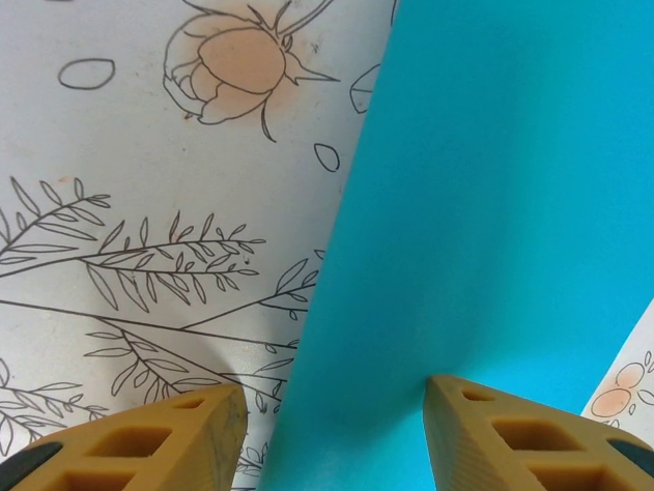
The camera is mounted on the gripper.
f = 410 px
What distance is the folded turquoise paper at (492, 204) from the camera at? No need to be exact. Write numbers in words. -> Eighty millimetres.
Give me the range from the camera to the spot at pixel (271, 156). No need to be exact. Write numbers in words. -> Seventy-one millimetres.
What's the range from the camera to the spot at pixel (38, 116)? No need to be exact. Write numbers in words. -> Sixty-two millimetres.
Looking at this photo, is the spot at pixel (602, 282) or the spot at pixel (74, 457) farther from where the picture was taken? -> The spot at pixel (602, 282).
What's the camera's distance to the spot at pixel (257, 296)? No need to be exact. Write numbers in words. -> Eighty-two millimetres.
If I'm looking through this camera, how far away is the spot at pixel (279, 364)? No need to be exact. Write numbers in words. -> Eighty-nine millimetres.
Depth to the spot at pixel (342, 111), please. No need to be exact. Write numbers in words. -> Seventy-one millimetres.
